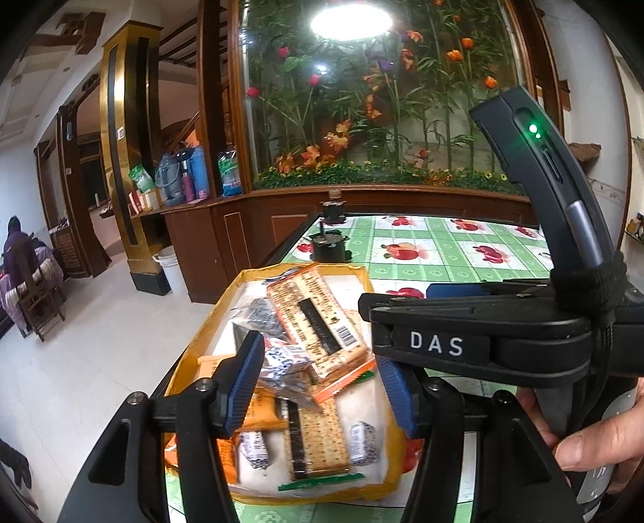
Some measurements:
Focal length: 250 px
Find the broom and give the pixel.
Not visible
Is it the point at (241, 147) or the point at (364, 408) that's closer to the camera?
The point at (364, 408)
What's nearer the camera in this picture, the point at (237, 75) or the point at (230, 416)?
The point at (230, 416)
